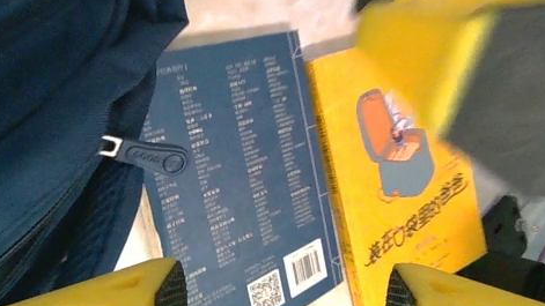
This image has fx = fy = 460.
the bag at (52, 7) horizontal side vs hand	Left
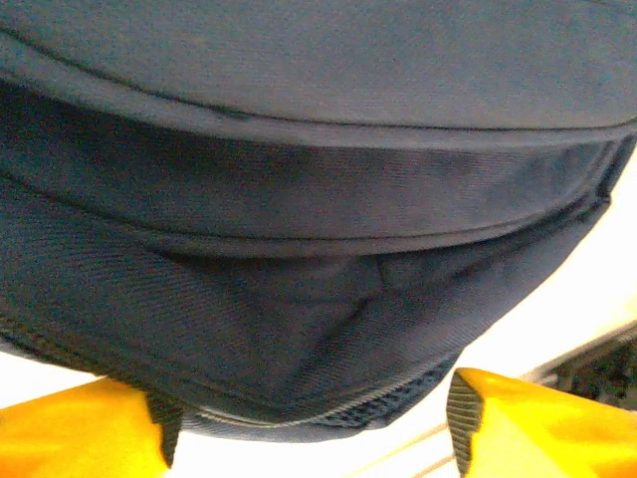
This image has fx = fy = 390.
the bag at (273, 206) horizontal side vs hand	Left
